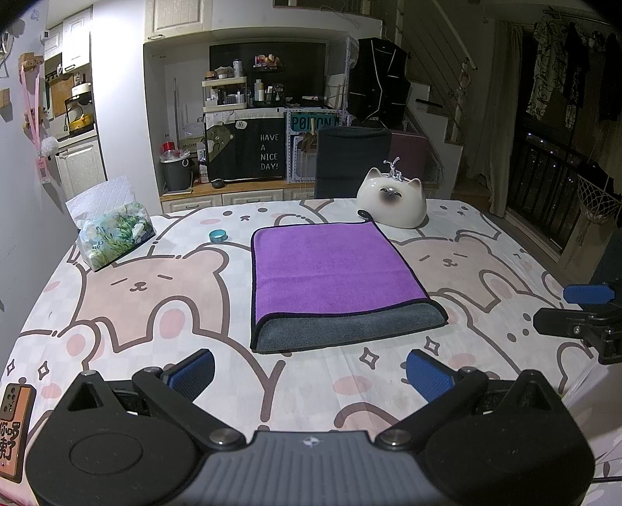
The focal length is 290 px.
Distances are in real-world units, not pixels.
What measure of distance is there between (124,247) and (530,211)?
3335 millimetres

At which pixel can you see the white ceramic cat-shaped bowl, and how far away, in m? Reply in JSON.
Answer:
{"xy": [392, 202], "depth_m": 0.635}

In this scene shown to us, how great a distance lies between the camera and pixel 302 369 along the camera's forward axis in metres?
0.364

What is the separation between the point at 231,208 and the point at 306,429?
58.1 centimetres

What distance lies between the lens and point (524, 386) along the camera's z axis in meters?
0.073

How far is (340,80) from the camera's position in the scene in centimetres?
179.1

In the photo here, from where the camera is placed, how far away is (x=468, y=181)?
106.96 inches

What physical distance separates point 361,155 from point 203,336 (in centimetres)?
121.8

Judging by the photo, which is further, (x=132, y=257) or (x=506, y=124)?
(x=506, y=124)

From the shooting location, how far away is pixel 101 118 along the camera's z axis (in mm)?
1449

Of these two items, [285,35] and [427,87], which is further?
[427,87]

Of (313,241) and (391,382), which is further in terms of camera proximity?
(313,241)

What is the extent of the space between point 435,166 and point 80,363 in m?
2.713

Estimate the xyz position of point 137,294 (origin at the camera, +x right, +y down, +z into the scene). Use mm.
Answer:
(-307, 17, 454)

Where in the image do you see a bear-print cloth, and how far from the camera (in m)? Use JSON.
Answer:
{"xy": [148, 288], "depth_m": 0.467}

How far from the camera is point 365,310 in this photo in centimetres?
43.8

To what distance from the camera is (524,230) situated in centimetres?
237.5

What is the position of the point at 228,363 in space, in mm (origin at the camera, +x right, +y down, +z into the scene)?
(-108, 103, 363)

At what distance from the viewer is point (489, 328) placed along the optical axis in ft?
1.391
